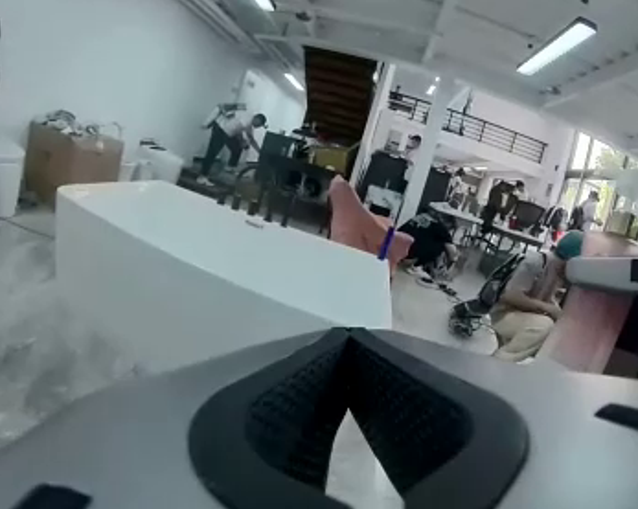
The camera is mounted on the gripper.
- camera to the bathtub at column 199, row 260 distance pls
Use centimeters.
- 89.1 cm
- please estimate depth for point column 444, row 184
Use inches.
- 151.2 in
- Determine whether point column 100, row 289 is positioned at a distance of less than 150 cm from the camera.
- yes
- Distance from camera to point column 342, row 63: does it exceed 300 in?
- no
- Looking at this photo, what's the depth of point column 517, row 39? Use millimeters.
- 1973 mm
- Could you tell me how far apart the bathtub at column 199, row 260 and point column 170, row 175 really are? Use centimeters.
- 300.1 cm
